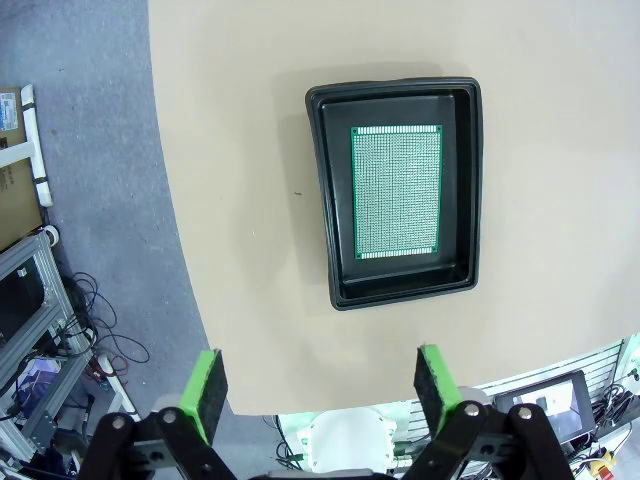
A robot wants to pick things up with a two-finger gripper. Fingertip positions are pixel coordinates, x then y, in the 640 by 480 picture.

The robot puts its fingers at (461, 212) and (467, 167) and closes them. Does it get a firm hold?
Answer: No

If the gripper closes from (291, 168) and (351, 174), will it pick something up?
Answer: Yes

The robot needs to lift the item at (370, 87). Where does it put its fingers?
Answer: [[287, 173], [359, 187]]

